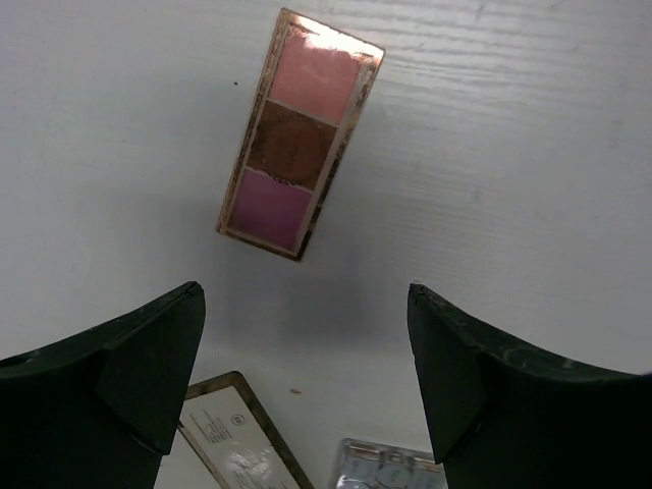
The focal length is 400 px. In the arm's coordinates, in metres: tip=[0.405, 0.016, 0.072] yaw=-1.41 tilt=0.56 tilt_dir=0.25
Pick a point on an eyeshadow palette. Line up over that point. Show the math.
Eyeshadow palette: at (320, 70)
Spot straight below the gripper: (315, 244)
Gap right in the picture ≈ 0.003 m
Gap up in the picture ≈ 0.081 m
Picture right, in the arm's axes = (cos(yaw), sin(yaw)) = (cos(-1.41), sin(-1.41)) = (0.160, -0.987)
Picture up, in the arm's axes = (-sin(yaw), cos(yaw)) = (0.987, 0.160)
Move = gap right × picture right + gap up × picture up = 0.003 × (0.160, -0.987) + 0.081 × (0.987, 0.160) = (0.080, 0.010) m
New position = tip + move = (0.405, 0.016) + (0.080, 0.010) = (0.485, 0.026) m
Distance to move = √(0.080² + 0.010²) = 0.081 m
Lined up already (within 0.02 m)? 0.081 ≥ 0.02, so no
